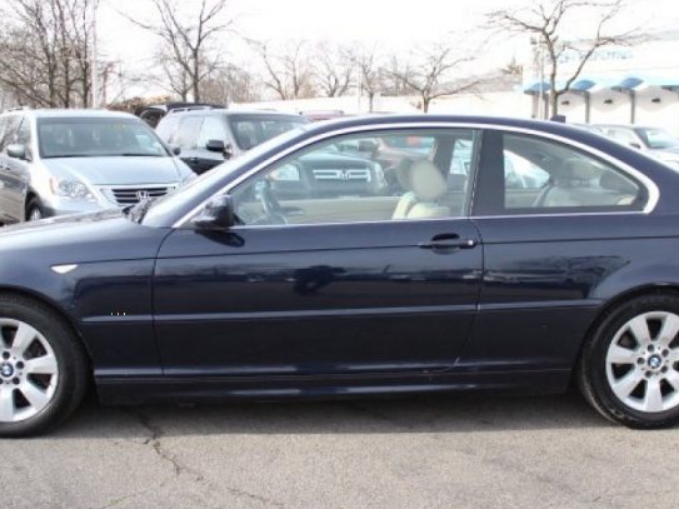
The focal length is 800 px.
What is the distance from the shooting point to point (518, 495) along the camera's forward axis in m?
3.45

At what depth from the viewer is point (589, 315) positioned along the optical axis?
4012mm

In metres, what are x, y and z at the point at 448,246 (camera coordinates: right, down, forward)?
(0.54, -0.04, 3.94)

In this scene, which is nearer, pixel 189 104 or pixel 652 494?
pixel 652 494

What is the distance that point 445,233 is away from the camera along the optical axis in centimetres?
396

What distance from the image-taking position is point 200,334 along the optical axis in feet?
12.9

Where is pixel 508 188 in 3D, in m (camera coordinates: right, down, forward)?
(0.87, -0.34, 4.10)

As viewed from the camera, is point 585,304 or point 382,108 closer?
point 585,304

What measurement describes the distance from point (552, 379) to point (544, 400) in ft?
1.79

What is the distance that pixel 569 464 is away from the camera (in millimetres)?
3754

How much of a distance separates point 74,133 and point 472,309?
7.23 m

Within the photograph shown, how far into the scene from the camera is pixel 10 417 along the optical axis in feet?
13.3

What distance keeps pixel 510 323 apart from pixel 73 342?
2174mm

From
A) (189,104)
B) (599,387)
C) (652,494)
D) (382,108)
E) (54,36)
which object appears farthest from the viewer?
(382,108)

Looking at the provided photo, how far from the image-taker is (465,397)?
4.57 m

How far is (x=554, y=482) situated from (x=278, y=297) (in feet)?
5.03

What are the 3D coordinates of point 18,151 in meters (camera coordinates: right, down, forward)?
(-3.73, -1.19, 9.40)

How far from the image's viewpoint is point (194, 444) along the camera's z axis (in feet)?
13.1

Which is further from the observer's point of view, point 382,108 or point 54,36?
point 382,108

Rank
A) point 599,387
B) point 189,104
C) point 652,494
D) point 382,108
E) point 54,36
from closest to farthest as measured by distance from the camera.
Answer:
point 652,494 < point 599,387 < point 189,104 < point 54,36 < point 382,108

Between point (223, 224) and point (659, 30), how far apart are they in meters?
47.9

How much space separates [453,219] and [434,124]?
1.82 ft

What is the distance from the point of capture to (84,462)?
3805 mm
